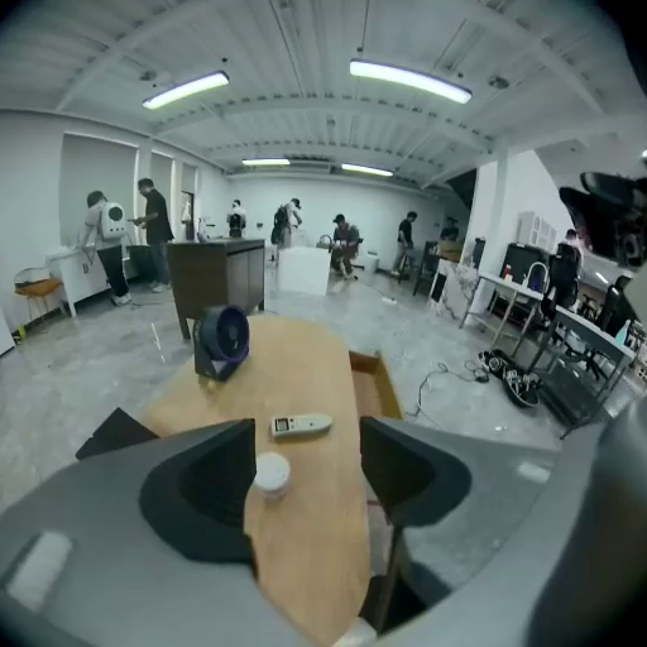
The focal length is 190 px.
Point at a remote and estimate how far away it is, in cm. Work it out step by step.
Location: (300, 425)
Edge pixels: (272, 427), (332, 422)
Size in the image = sqrt((332 - 272)^2 + (427 - 422)^2) = 60 px
True size: about 12.3 cm
Depth = focal length * true size / size in the image = 190 * 12.3 / 60 = 39.0 cm
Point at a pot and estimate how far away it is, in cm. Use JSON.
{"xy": [269, 471], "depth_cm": 23.0}
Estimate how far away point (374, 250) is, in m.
4.797
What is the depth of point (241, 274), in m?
1.352
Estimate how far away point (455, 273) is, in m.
2.238
